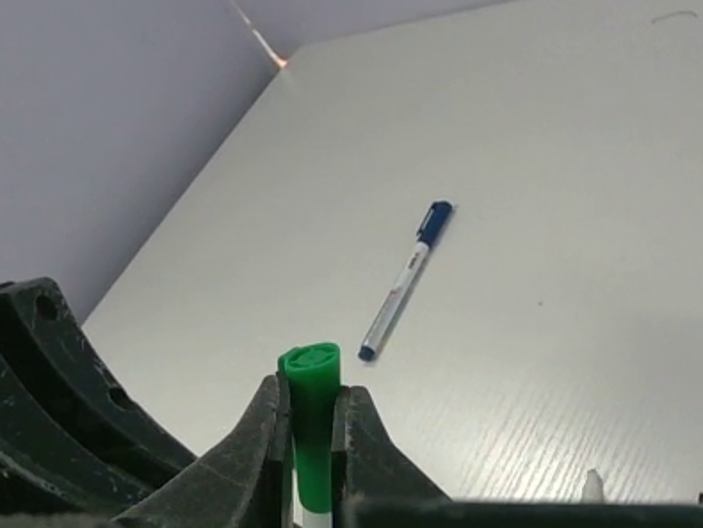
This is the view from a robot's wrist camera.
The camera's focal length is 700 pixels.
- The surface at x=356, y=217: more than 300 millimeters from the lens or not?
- Yes
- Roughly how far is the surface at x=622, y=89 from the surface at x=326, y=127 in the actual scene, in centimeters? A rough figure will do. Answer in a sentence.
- The actual distance between the surface at x=622, y=89 and the surface at x=326, y=127 is close to 31 centimeters.
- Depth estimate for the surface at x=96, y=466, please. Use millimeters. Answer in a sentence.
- Seen from the camera, the surface at x=96, y=466 lies at a depth of 166 millimeters.
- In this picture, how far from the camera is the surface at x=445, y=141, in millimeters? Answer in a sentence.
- Along the camera's viewing axis, the surface at x=445, y=141 is 600 millimeters out.
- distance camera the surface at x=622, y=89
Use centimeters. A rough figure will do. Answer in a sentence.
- The estimated depth of the surface at x=622, y=89 from the camera is 52 centimeters.
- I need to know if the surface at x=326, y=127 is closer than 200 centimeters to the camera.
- Yes
